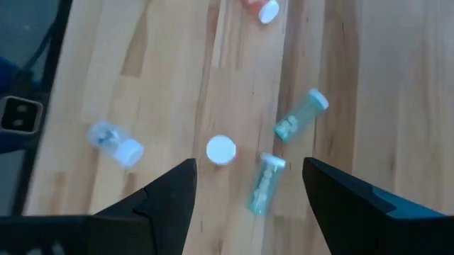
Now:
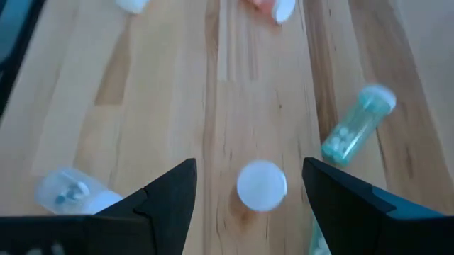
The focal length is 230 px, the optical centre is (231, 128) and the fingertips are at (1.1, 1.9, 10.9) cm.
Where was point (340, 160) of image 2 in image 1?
[284, 138]
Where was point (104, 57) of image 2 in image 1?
[127, 34]
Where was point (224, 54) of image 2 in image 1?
[219, 45]
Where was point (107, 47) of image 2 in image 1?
[130, 26]
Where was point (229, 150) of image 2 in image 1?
[213, 122]
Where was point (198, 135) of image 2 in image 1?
[193, 107]
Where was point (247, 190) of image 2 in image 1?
[214, 152]
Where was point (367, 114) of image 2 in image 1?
[308, 109]
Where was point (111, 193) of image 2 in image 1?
[133, 141]
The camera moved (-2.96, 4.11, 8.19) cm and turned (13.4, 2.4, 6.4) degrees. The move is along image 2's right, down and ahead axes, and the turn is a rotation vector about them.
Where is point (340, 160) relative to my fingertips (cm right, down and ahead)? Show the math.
In image 1: (284, 138)
Lens distortion: small
Corrected for the turn = (284, 138) rotated by (-13.4, -2.4, -6.4) degrees = (279, 187)
Parallax in x = 279 − 340 = -61 px
Pixels from centre = 279 − 231 = 48 px
Depth = (focal length × move right − pixels from centre × move ahead) ÷ parallax = (230 × (-2.96) − 48 × 8.19) ÷ (-61) = (-680.8 − 393.12) ÷ (-61) = -1073.92 ÷ (-61) = 17.6 cm
Right of the camera = (x − centre x) × depth ÷ focal length = (340 − 231) × 17.6 ÷ 230 = 8.3 cm
Down from the camera = (y − centre y) × depth ÷ focal length = (160 − 128) × 17.6 ÷ 230 = 2.4 cm
Offset = (right, down, depth) − fingertips = (8.3, 2.4, 17.6) − (1.1, 1.9, 10.9) = (7.2, 0.5, 6.7) cm
Is that point where the fingertips would close? no
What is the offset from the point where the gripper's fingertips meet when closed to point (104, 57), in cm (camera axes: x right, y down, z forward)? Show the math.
In image 1: (127, 34)
Lens distortion: small
Corrected for the turn = (127, 34) rotated by (-13.4, -2.4, -6.4) degrees = (115, 103)
Parallax in y = 103 − 57 = 46 px
Pixels from centre = 103 − 128 = -25 px
Depth = (focal length × move down − pixels from centre × move ahead) ÷ parallax = (230 × 4.11 − (-25) × 8.19) ÷ 46 = (945.3 − (-204.75)) ÷ 46 = 1150.05 ÷ 46 = 25.0 cm
Right of the camera ≈ -14.0 cm
Down from the camera ≈ -7.8 cm
Offset = (right, down, depth) − fingertips = (-14.0, -7.8, 25.0) − (1.1, 1.9, 10.9) = (-15.1, -9.7, 14.1) cm
Is that point where the fingertips would close? no
